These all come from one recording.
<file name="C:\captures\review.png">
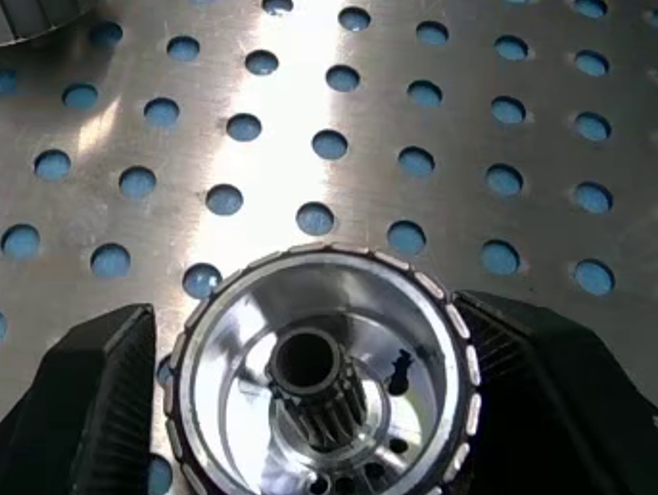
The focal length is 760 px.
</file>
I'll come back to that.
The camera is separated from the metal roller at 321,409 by 8.7 cm.
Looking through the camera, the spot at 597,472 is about 7.0 cm away.
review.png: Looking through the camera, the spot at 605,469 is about 7.0 cm away.
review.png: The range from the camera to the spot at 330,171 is 13.2 cm.
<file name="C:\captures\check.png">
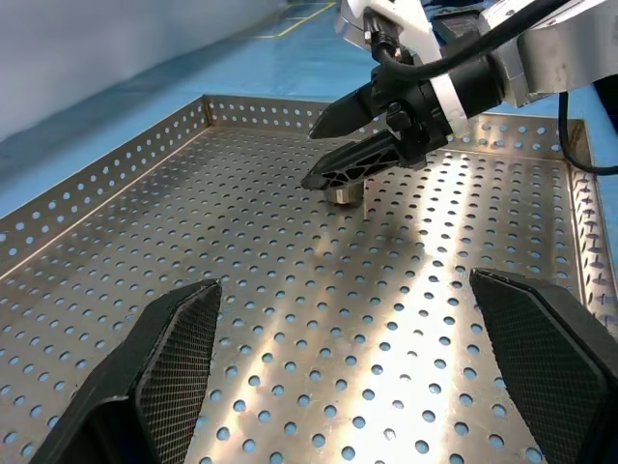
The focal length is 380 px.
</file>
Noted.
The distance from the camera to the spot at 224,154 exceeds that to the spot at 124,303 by 15.2 cm.
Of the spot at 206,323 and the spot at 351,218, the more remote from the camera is the spot at 351,218.
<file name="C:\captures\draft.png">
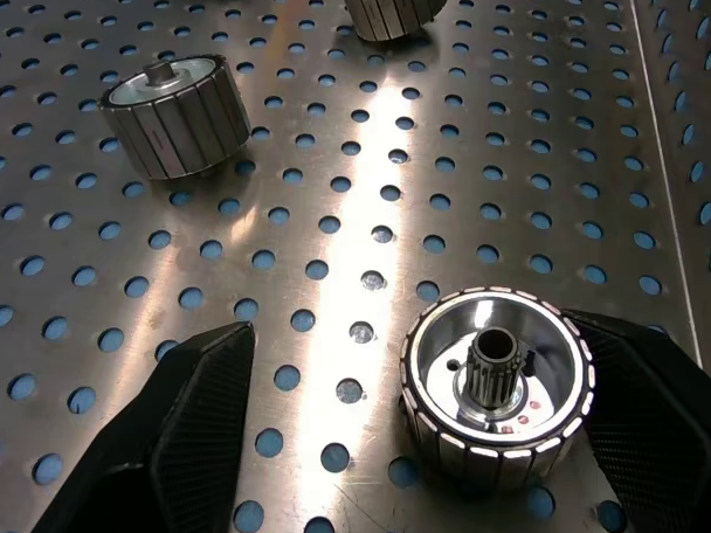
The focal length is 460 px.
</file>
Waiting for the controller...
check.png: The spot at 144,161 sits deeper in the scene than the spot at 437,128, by 15.1 cm.
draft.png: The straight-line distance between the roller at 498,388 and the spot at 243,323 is 5.2 cm.
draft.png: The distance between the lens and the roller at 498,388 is 8.8 cm.
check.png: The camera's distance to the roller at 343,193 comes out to 31.0 cm.
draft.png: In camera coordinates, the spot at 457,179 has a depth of 14.9 cm.
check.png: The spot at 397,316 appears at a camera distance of 23.5 cm.
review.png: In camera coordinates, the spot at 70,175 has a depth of 12.8 cm.
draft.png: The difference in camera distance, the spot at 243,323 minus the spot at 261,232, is -4.4 cm.
